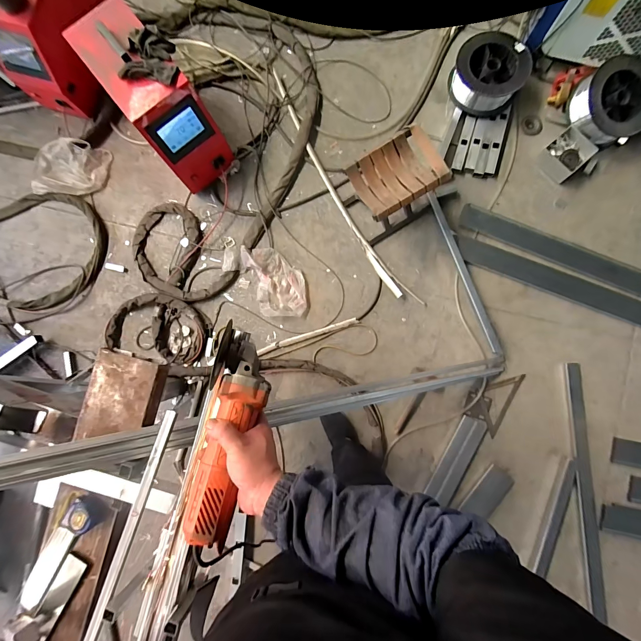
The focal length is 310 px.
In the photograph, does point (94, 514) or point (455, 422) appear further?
point (455, 422)

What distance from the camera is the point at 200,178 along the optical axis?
1.334 meters

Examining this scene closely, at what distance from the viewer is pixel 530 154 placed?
1.327m

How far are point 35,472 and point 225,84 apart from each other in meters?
1.639

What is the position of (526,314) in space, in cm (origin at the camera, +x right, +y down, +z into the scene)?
(87.6, -2.3, 133.4)

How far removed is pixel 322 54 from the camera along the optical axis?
4.716 ft

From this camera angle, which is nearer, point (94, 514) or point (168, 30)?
point (94, 514)

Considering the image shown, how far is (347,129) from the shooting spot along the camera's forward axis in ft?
4.642

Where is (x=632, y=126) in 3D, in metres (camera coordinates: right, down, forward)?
(1.236, -0.766, 1.240)

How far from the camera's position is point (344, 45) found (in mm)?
1437

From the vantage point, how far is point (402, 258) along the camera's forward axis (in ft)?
4.413

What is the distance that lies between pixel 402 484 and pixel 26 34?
227.3cm

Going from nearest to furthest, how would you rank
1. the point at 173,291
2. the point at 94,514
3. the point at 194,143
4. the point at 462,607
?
the point at 462,607, the point at 94,514, the point at 194,143, the point at 173,291

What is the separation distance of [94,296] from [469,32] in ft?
6.706

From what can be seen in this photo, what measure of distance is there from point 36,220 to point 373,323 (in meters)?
1.584

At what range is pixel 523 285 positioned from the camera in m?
1.332

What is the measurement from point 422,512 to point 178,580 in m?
0.432

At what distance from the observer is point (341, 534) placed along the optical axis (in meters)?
0.351

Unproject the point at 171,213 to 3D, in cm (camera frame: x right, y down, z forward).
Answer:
(-68.0, -48.6, 142.5)

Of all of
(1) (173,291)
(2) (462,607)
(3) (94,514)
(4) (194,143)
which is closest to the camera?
(2) (462,607)

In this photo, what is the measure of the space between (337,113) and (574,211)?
1.103 metres

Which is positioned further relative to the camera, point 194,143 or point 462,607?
point 194,143

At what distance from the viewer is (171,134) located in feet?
3.823
